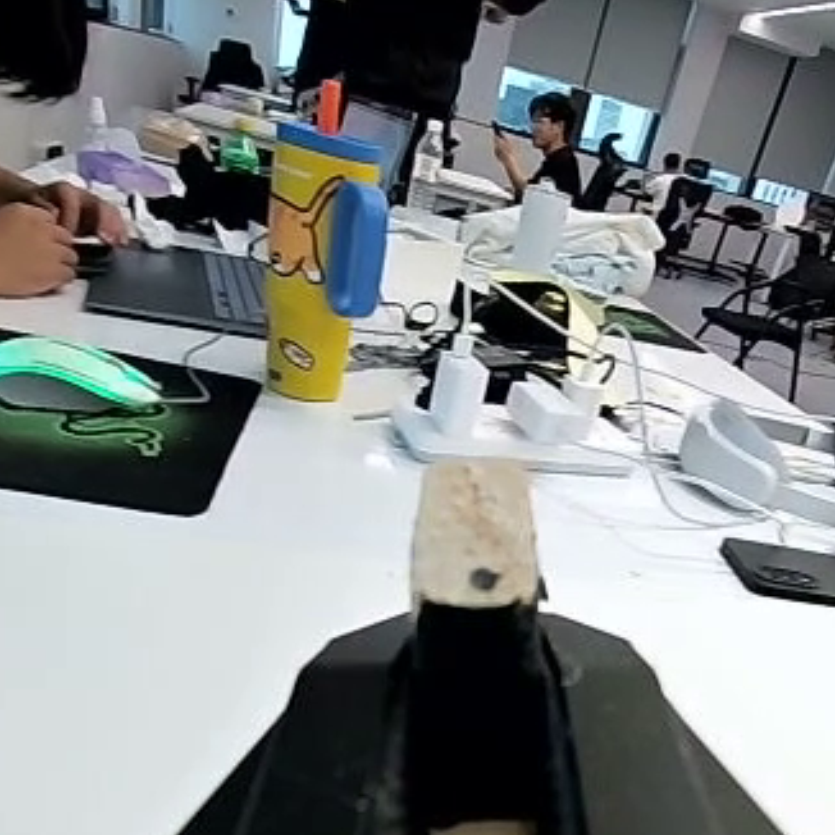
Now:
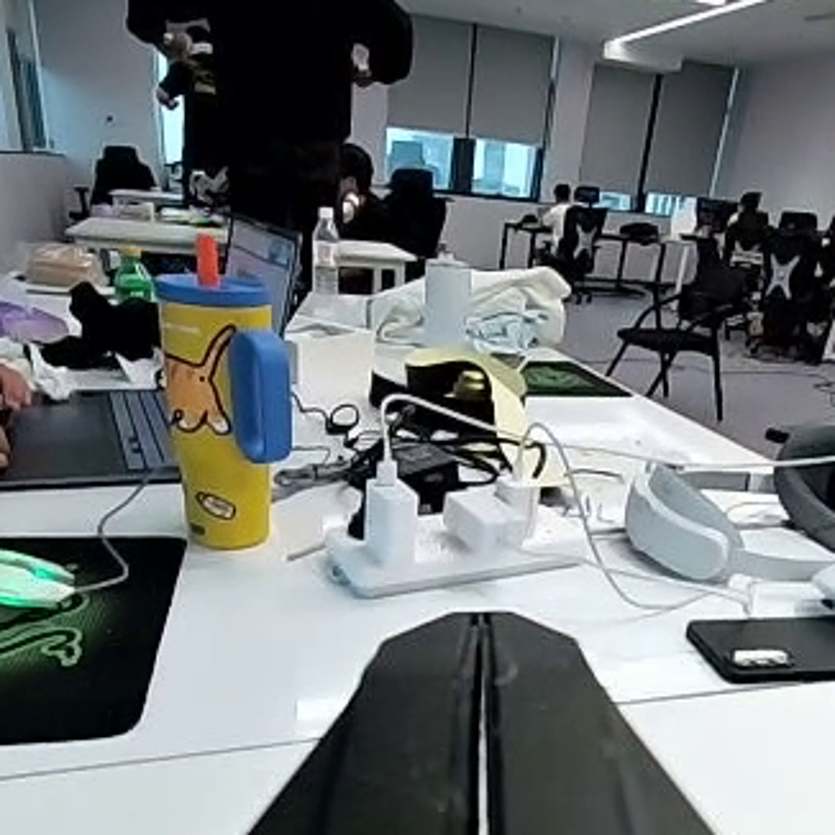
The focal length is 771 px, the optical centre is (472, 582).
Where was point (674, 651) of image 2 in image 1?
[705, 559]
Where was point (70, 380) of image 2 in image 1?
[169, 234]
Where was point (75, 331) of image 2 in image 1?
[178, 192]
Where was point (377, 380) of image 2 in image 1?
[461, 286]
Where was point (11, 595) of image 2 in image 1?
[103, 387]
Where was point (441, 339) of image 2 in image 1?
[528, 266]
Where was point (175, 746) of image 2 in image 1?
[240, 536]
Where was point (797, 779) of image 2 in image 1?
[800, 674]
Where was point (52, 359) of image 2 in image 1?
[154, 212]
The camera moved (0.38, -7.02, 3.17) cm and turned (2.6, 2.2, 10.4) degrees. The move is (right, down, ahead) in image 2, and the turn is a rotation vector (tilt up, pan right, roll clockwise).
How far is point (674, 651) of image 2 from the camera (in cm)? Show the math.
Same point in image 1: (705, 559)
Lens distortion: small
Without the rotation = (705, 559) rotated by (-2.6, -2.2, -10.4) degrees = (668, 555)
Disparity in y = 555 - 651 = -96 px
Pixels from centre = 555 - 582 = -27 px
Depth = (focal length * move down - pixels from centre * move ahead) / disparity = (771 * (-7.02) - (-27) * 3.17) / (-96) = (-5412.42 - (-85.59)) / (-96) = -5326.83 / (-96) = 55.5 cm
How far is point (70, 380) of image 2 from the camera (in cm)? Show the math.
Same point in image 1: (169, 234)
Lens distortion: small
Without the rotation = (169, 234) rotated by (-2.6, -2.2, -10.4) degrees = (85, 332)
Disparity in y = 332 - 380 = -48 px
Pixels from centre = 332 - 582 = -250 px
Depth = (focal length * move down - pixels from centre * move ahead) / disparity = (771 * (-7.02) - (-250) * 3.17) / (-48) = (-5412.42 - (-792.5)) / (-48) = -4619.92 / (-48) = 96.2 cm
